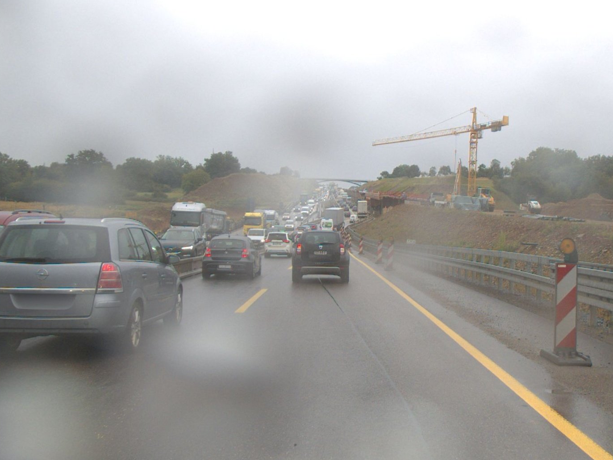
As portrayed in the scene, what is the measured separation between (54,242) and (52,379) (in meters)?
1.37

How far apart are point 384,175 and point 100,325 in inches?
1342

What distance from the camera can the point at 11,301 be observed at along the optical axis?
25.6ft

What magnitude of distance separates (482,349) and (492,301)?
62 cm

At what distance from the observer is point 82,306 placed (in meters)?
7.89

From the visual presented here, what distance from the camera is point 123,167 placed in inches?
313

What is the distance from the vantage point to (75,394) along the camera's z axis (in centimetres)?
774

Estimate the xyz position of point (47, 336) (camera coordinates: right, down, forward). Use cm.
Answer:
(-273, 107, 781)

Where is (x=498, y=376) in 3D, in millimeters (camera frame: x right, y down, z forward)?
(2403, 1744, 8869)

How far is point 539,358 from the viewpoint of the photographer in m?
8.96

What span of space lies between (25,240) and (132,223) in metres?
1.10

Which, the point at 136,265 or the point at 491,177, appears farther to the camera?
the point at 491,177

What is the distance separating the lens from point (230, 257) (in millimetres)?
23133

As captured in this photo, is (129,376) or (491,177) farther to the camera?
(491,177)

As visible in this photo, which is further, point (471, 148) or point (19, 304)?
point (471, 148)

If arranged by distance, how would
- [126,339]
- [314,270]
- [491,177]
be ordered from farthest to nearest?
1. [314,270]
2. [491,177]
3. [126,339]

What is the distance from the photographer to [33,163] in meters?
7.93

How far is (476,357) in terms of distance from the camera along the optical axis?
9.14m

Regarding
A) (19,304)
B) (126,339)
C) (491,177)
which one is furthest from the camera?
(491,177)

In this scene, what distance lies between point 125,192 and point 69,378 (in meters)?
1.96

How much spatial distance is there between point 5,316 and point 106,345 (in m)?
1.06

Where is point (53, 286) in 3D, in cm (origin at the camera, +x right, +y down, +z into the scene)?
(-267, 57, 783)

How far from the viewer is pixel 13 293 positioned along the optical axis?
25.5ft
